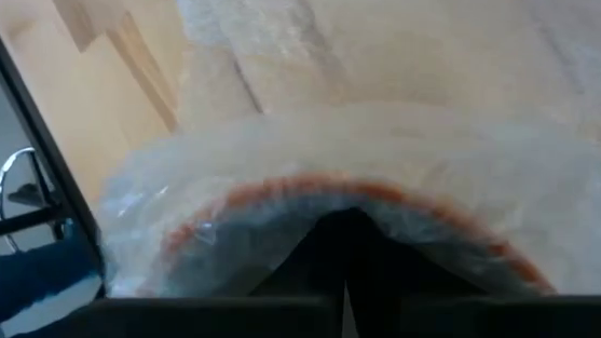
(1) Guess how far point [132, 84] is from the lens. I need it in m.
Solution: The camera is 0.187 metres from point [132, 84].
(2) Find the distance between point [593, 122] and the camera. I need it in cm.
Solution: That's 12.2 centimetres.
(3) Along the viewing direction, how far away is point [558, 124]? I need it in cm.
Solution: Estimated at 12.5 centimetres.
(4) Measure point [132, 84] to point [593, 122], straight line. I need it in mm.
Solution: Somewhere around 208 millimetres.
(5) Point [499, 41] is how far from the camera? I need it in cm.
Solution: Looks like 12.7 centimetres.
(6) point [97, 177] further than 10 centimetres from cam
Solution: yep
